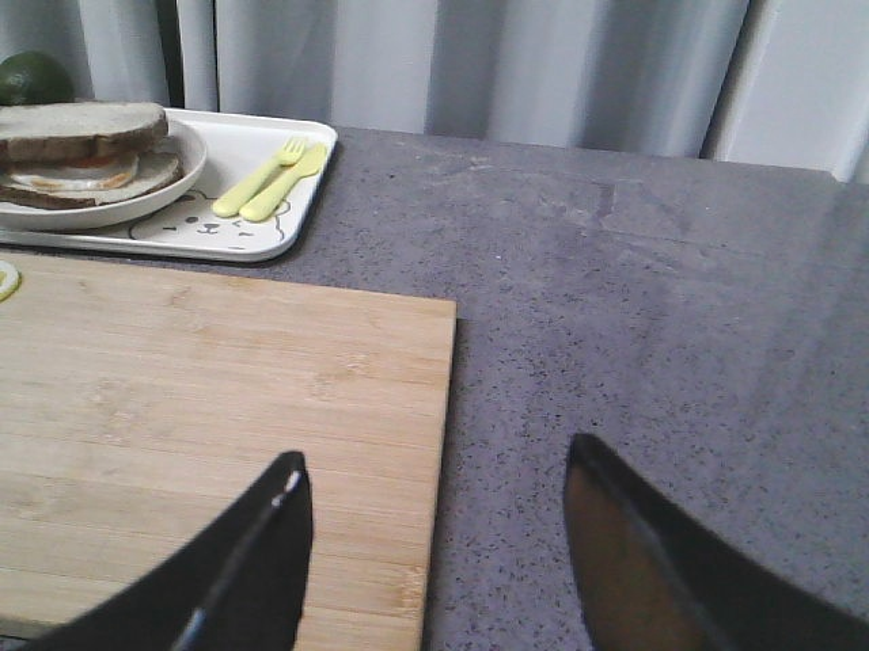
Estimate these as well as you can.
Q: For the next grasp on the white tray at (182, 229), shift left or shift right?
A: left
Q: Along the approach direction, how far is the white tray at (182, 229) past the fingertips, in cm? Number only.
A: 40.1
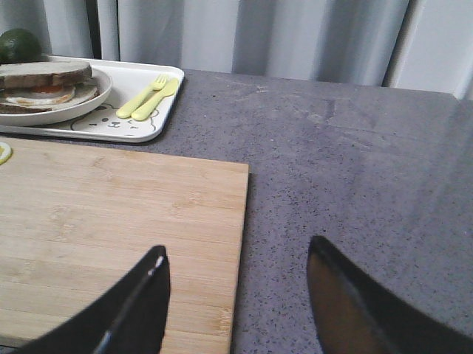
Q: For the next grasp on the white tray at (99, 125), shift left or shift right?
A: left
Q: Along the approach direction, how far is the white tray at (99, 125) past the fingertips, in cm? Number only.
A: 40.2
